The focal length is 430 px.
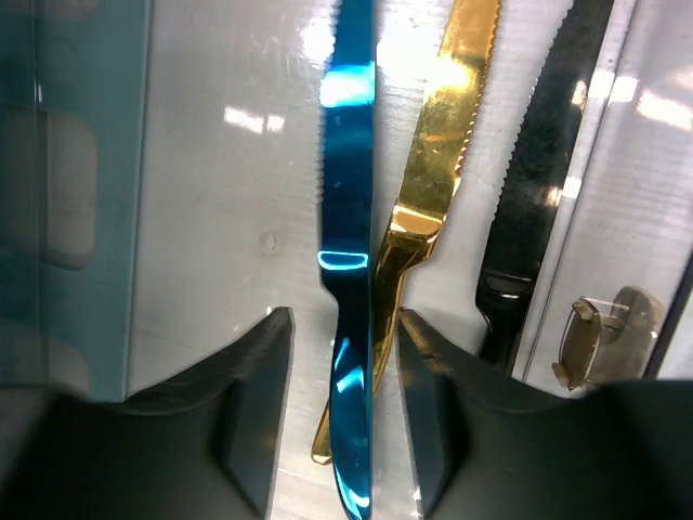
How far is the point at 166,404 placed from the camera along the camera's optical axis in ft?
0.21

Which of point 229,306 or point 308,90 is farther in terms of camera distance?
point 229,306

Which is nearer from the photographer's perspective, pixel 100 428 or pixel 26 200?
pixel 100 428

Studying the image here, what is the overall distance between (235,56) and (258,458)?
14.2 cm

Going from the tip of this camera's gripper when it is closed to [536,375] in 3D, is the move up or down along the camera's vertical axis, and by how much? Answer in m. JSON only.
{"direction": "down", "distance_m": 0.024}

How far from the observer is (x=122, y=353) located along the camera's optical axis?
205mm

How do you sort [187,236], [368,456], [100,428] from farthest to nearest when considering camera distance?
1. [187,236]
2. [368,456]
3. [100,428]

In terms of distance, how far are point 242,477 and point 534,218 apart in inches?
4.87

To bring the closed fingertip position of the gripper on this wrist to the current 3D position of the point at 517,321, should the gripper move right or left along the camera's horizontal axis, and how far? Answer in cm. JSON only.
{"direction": "right", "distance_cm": 6.5}

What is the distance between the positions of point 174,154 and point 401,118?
0.311ft

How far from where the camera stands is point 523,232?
0.497ft

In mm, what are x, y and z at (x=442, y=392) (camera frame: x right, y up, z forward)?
(19, -26, 82)

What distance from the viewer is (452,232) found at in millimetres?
158

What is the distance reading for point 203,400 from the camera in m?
0.07

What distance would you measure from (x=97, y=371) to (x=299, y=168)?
0.15 meters

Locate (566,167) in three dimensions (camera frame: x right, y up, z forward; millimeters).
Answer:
(76, 31, 144)

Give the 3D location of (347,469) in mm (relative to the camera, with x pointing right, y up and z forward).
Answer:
(2, -81, 163)

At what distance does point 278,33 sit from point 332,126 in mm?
43

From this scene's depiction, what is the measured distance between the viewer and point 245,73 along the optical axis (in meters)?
0.16

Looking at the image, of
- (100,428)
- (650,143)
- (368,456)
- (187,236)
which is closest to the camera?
(100,428)

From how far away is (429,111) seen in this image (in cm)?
14.4

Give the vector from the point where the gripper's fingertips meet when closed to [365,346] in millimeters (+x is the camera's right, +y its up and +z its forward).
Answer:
(8, -11, 7)

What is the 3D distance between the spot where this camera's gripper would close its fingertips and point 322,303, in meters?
0.03

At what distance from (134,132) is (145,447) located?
163 millimetres

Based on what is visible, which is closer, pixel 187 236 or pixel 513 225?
pixel 513 225

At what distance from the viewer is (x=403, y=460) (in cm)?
18.2

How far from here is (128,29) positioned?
171mm
